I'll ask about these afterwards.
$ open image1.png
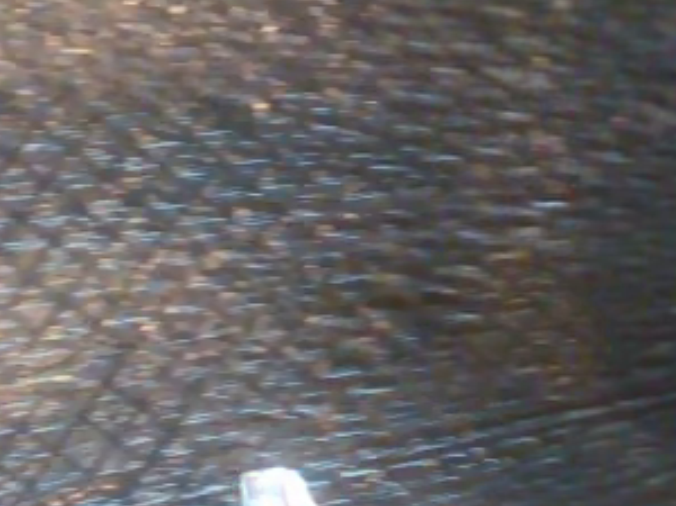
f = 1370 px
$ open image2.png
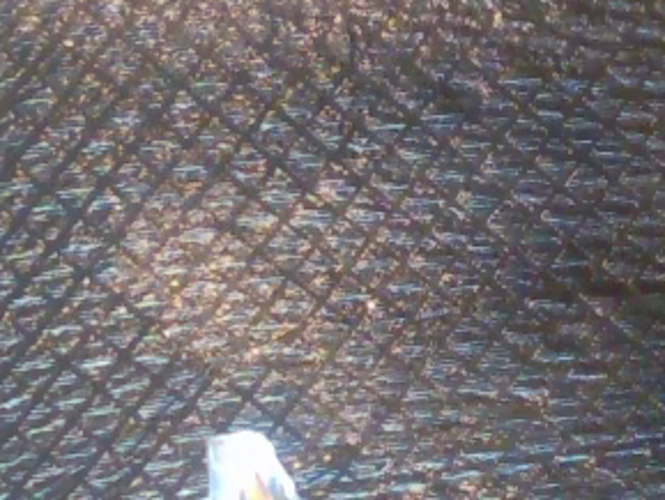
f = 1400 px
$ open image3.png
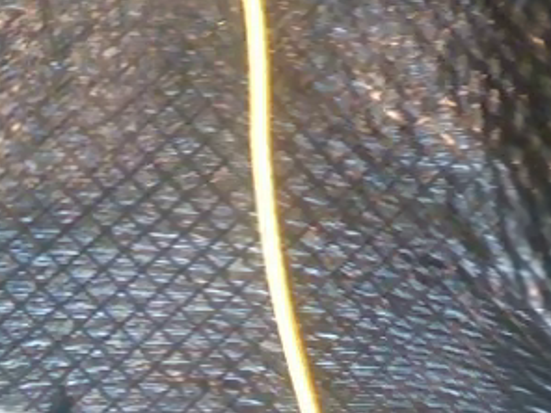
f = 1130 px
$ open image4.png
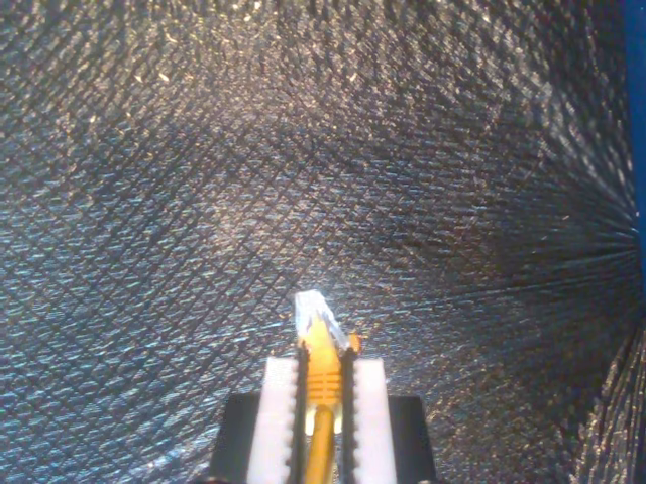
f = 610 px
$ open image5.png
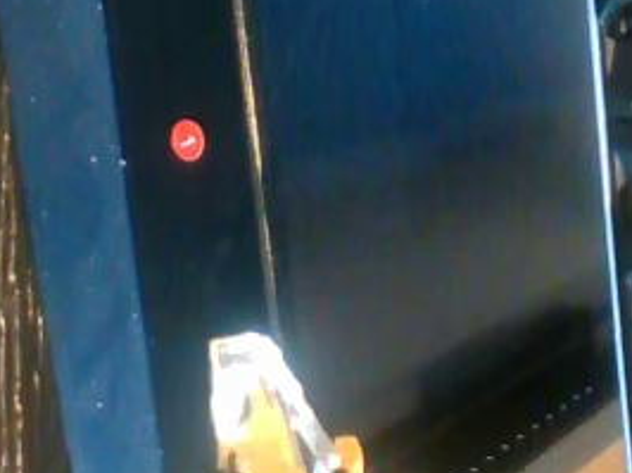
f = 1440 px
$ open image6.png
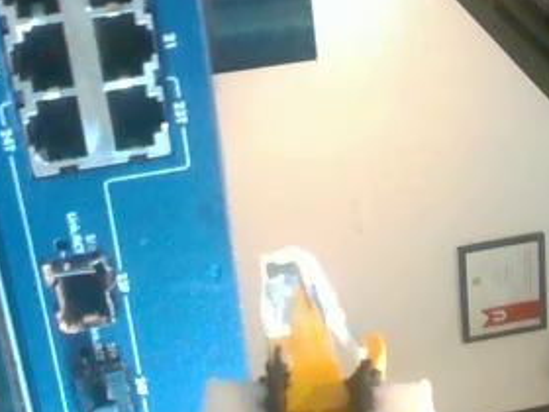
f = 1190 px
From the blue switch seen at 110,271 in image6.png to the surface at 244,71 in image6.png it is 2.836 m.
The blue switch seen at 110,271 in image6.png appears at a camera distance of 0.231 m.
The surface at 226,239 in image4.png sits 0.329 m from the camera.
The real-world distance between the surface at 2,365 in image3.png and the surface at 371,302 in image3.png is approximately 0.123 m.
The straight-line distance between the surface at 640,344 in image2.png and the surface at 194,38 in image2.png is 0.121 m.
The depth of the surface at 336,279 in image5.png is 0.451 m.
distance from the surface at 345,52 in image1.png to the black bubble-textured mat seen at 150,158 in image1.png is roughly 0.051 m
